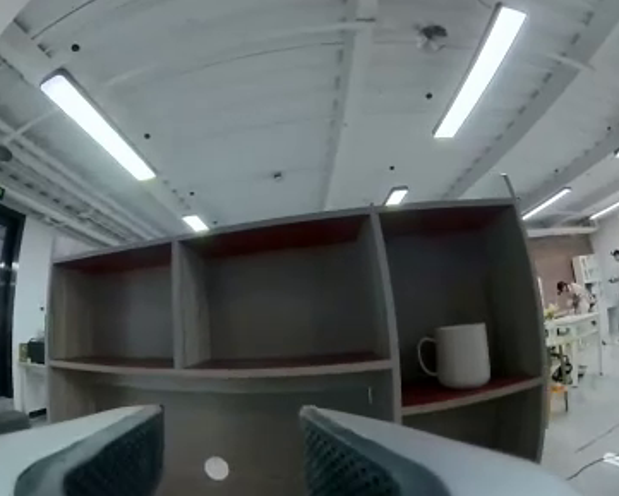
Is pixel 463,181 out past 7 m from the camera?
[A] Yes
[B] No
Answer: B
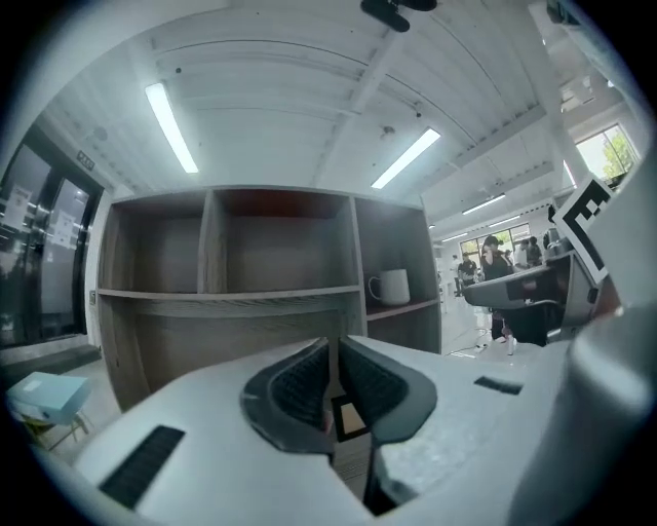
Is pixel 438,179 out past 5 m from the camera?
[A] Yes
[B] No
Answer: B
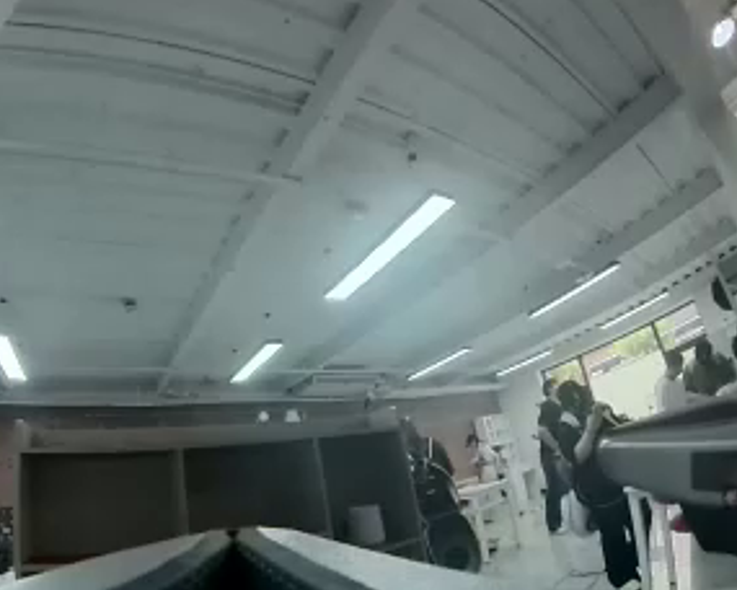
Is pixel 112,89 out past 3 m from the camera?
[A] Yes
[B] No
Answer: B
